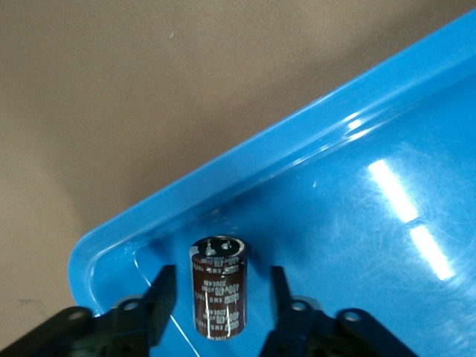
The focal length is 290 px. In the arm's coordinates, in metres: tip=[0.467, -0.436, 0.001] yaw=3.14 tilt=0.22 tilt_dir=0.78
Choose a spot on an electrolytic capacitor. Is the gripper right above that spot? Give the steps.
Electrolytic capacitor: pixel (218, 287)
Going straight down, the gripper lands at: (222, 290)
Error right in the picture ≈ 0.004 m
Error up in the picture ≈ 0.019 m
Picture right, in the arm's axes = (cos(yaw), sin(yaw)) = (cos(3.14), sin(3.14)) = (-1.000, 0.002)
Picture up, in the arm's axes = (-sin(yaw), cos(yaw)) = (-0.002, -1.000)
Move = error right × picture right + error up × picture up = 0.004 × (-1.000, 0.002) + 0.019 × (-0.002, -1.000) = (-0.004, -0.019) m
Goal = tip + move = (0.467, -0.436) + (-0.004, -0.019) = (0.463, -0.455) m
Length of the move = √((-0.004)² + (-0.019)²) = 0.019 m
Lined up (within 0.02 m)? 0.019 < 0.02, so yes
